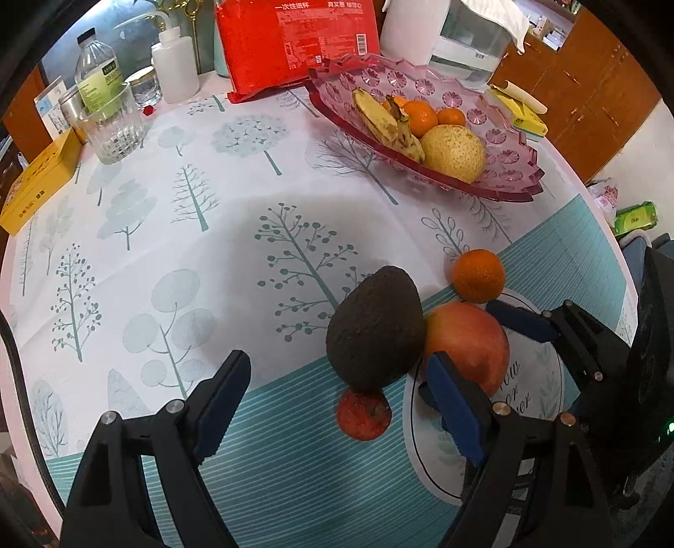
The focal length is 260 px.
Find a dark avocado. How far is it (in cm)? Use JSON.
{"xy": [378, 328], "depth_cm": 13.0}
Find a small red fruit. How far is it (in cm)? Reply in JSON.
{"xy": [363, 415], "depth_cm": 13.4}
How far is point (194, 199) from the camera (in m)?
0.201
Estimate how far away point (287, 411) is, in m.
0.153
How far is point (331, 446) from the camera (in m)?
0.148
